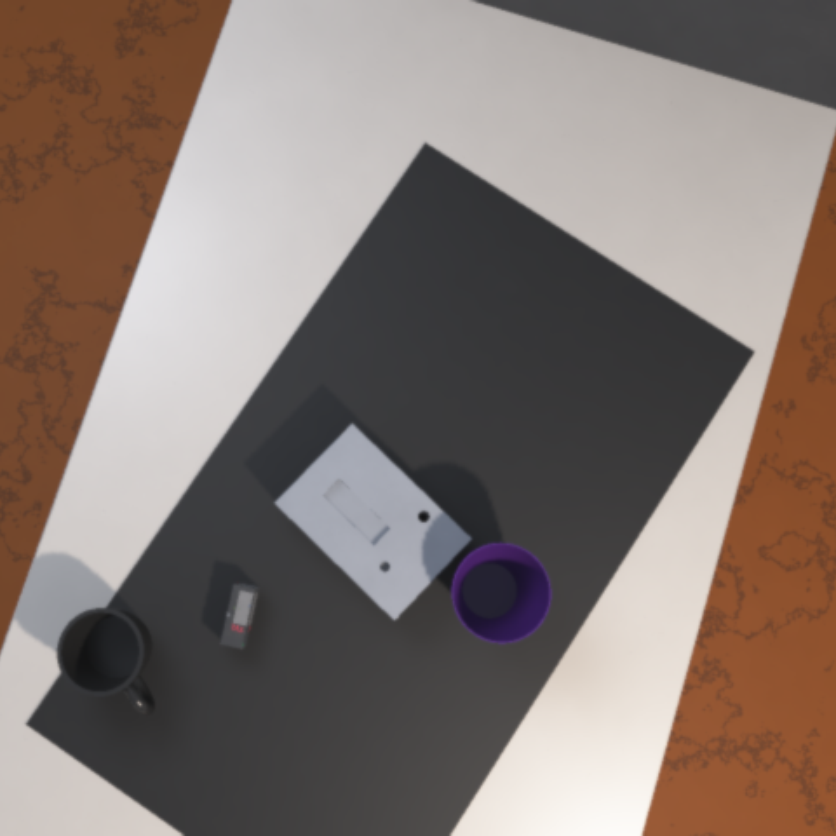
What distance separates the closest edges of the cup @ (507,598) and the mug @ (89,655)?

0.261 m

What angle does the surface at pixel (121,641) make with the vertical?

90 degrees

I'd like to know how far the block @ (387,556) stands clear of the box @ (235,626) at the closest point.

0.065 m

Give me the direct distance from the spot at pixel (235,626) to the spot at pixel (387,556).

0.146 m

